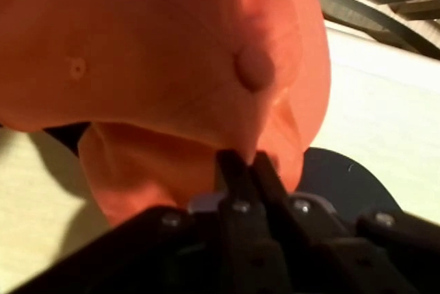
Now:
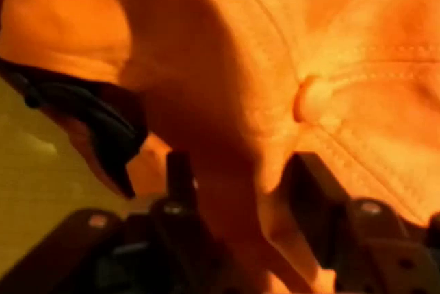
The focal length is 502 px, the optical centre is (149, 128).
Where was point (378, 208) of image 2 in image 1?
on the gripper
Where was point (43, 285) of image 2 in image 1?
on the gripper
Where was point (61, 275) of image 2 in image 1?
on the gripper
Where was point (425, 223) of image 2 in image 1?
on the gripper
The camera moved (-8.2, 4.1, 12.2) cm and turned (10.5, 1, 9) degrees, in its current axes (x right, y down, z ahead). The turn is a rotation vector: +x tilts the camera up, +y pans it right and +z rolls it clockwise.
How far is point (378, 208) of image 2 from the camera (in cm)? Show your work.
Match in image 1: it moves with the camera, so can't triangulate
Depth by eye ~ 12.6 cm
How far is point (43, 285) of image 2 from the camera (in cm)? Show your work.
Match in image 1: it moves with the camera, so can't triangulate
Depth by eye ~ 10.0 cm
